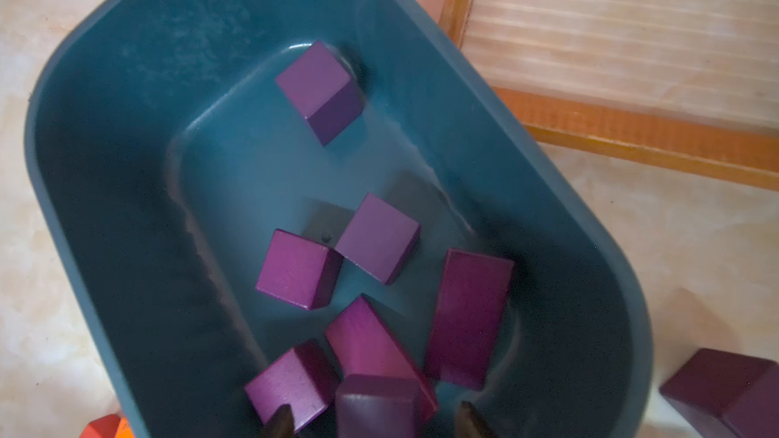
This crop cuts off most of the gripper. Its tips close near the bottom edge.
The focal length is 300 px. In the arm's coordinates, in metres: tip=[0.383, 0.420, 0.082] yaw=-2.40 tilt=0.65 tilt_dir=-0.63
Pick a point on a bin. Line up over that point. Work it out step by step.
Bin: pixel (98, 226)
Going straight down, the gripper lands at: (387, 386)
Offset right in the image ≈ -0.123 m
Offset up in the image ≈ 0.065 m
Image right, in the arm's axes = (cos(yaw), sin(yaw)) = (cos(-2.40), sin(-2.40)) = (-0.737, -0.675)
Image up, in the arm's axes = (-sin(yaw), cos(yaw)) = (0.675, -0.737)
Move = offset right × image right + offset up × image up = -0.123 × (-0.737, -0.675) + 0.065 × (0.675, -0.737) = (0.135, 0.035) m
Target = tip + move = (0.383, 0.420) + (0.135, 0.035) = (0.518, 0.455) m
Length of the move = √(0.135² + 0.035²) = 0.139 m
Lined up before moving (within 0.02 m)? 0.139 ≥ 0.02, so no
